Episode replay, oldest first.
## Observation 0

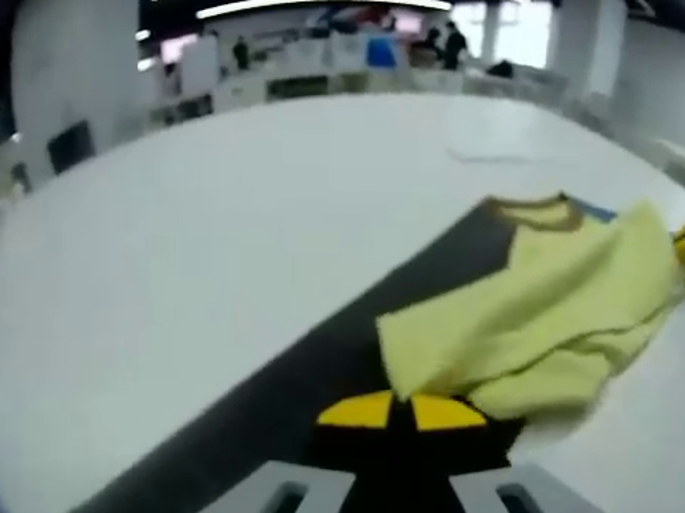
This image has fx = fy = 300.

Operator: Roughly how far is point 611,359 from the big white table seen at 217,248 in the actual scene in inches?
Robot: About 12.7 inches.
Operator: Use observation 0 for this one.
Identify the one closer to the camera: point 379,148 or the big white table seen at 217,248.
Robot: The big white table seen at 217,248.
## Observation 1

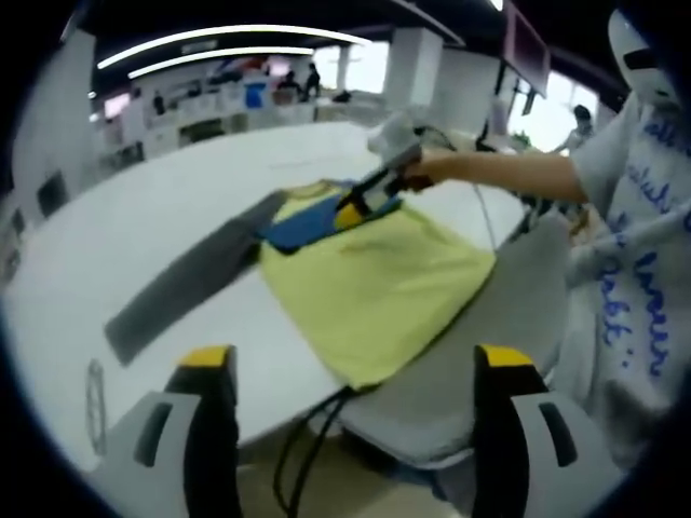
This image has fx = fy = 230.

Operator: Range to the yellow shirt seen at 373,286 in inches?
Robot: About 12.7 inches.
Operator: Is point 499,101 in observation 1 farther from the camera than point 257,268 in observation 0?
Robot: Yes.
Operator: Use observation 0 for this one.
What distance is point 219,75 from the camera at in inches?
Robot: About 71.4 inches.
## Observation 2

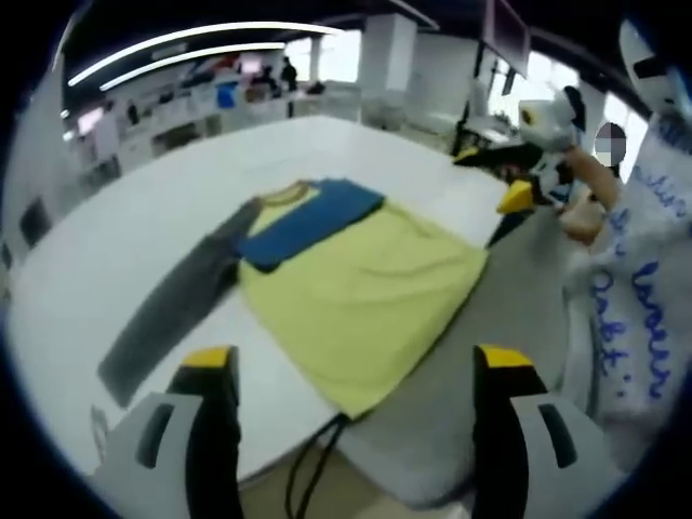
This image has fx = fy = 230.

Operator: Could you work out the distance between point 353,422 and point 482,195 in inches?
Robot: About 26.6 inches.
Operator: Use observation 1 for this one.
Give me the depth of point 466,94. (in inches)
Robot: About 128.7 inches.
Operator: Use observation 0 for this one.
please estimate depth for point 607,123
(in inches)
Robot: About 83.3 inches.
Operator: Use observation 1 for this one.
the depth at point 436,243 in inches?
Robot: About 16.6 inches.
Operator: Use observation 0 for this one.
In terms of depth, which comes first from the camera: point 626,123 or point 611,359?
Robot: Point 611,359.
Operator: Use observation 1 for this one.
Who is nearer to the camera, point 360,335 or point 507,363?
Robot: Point 507,363.
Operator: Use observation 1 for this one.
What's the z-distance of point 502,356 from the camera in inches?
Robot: About 3.3 inches.
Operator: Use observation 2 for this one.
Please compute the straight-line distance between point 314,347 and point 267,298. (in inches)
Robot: About 3.7 inches.
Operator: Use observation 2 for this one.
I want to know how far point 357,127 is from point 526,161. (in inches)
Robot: About 38.2 inches.
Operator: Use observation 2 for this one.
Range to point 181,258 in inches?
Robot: About 12.7 inches.
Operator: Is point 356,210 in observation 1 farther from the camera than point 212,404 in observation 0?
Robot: Yes.
